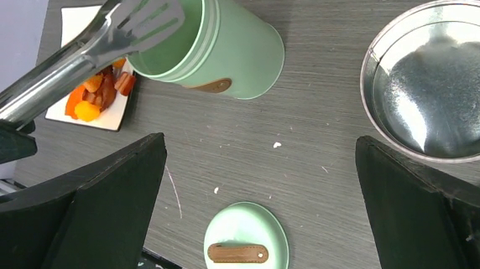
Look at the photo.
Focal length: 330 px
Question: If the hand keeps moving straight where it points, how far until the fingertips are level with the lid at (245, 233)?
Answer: roughly 0.045m

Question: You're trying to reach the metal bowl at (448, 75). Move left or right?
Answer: right

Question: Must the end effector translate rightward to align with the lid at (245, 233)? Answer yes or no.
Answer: no

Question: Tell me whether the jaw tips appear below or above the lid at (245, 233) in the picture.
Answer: above

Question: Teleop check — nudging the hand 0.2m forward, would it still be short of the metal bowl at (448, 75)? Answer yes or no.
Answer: no

